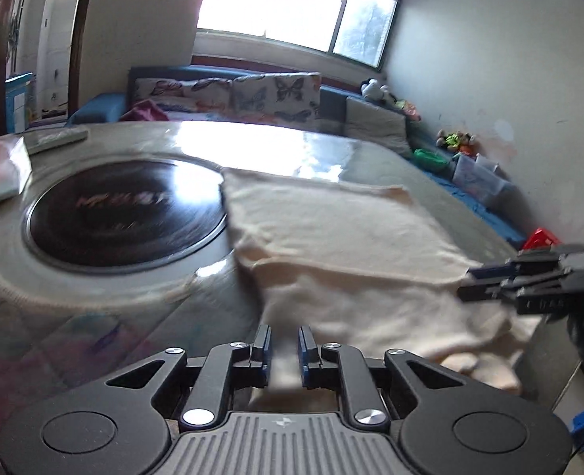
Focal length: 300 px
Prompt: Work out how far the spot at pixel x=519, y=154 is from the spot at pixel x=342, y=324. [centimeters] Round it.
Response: approx. 232 cm

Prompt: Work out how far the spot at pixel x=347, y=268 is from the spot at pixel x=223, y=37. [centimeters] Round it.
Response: approx. 261 cm

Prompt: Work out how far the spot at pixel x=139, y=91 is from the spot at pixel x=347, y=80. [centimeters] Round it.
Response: approx. 209 cm

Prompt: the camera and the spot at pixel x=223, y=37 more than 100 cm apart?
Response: yes

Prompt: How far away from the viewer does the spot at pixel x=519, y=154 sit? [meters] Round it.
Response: approx. 1.65 m

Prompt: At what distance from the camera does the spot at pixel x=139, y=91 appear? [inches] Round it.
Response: approx. 56 in

